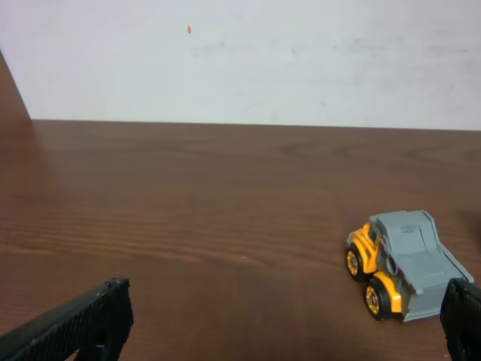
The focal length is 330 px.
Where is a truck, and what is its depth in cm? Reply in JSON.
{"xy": [398, 257], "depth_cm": 24.9}
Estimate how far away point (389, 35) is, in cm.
52.0
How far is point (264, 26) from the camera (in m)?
0.533
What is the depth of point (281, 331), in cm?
26.6
